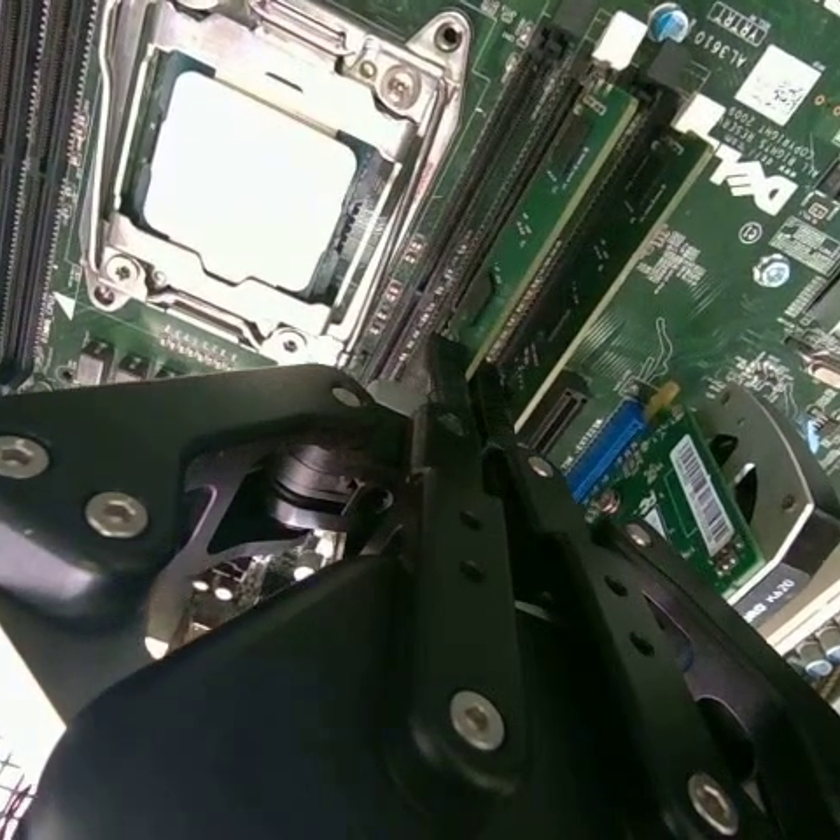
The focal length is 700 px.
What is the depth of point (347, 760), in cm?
6.2
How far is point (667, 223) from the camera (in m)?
0.162
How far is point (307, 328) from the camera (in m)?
0.181
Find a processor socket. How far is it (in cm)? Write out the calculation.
Position in the image: (275, 140)
Endpoints: (94, 164), (425, 192)
Apparent size = √((425 - 94)² + (192 - 164)²) = 332 px
Physical size ≈ 7.8 cm
Depth = focal length × physical size / apparent size = 700 × 7.8 / 332 = 16.4 cm
